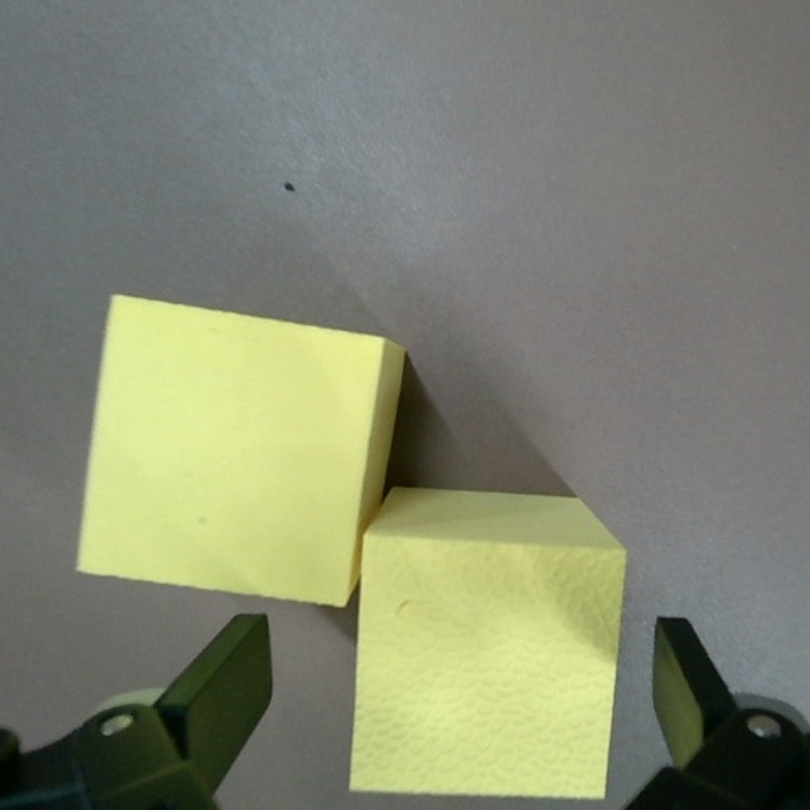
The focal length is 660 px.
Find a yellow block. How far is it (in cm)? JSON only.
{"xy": [245, 429], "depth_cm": 14.5}
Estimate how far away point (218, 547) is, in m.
0.146
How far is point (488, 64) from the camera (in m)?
0.203
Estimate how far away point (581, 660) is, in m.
0.152
